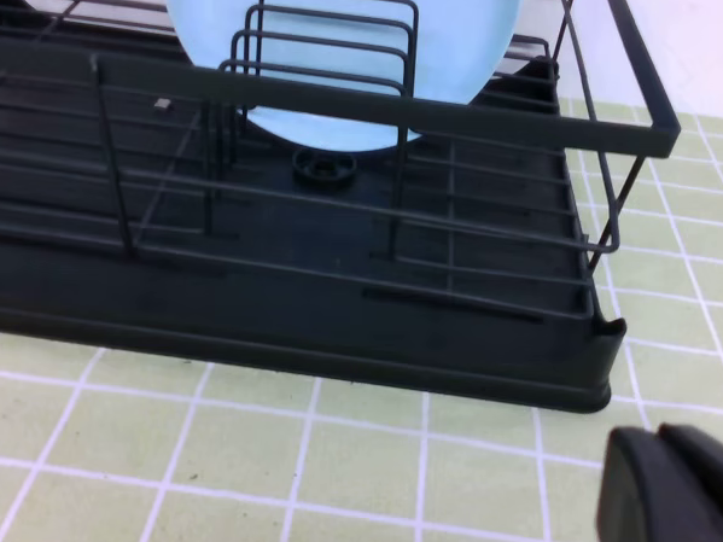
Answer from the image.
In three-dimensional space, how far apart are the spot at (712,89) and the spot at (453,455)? Best guess: 41.0 cm.
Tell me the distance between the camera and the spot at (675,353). The depth is 36.6 cm.
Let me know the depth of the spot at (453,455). Somewhere near 30.1 cm.
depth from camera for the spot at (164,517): Looks like 26.7 cm.
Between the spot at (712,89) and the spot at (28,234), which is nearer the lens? The spot at (28,234) is closer.
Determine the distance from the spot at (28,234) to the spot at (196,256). roughly 9.1 cm
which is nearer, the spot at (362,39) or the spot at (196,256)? The closer one is the spot at (196,256).
